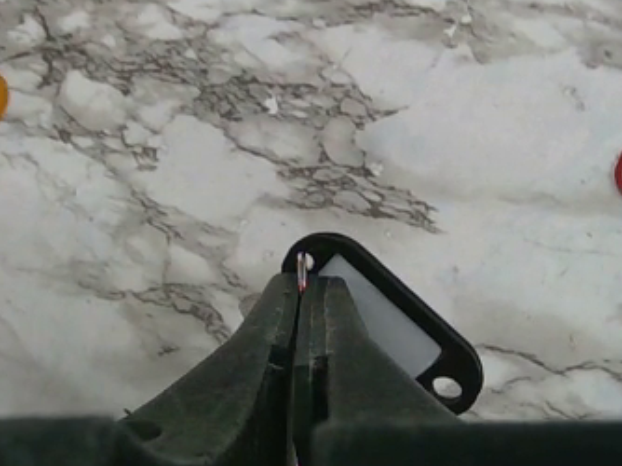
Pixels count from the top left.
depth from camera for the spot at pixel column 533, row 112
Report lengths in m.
Around 0.300 meters.
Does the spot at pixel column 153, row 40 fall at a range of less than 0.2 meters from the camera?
no
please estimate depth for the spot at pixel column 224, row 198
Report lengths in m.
Maybe 0.305 meters.
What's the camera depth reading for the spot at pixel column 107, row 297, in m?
Somewhere near 0.296 meters.
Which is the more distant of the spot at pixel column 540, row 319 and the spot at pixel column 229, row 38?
My answer is the spot at pixel column 229, row 38.
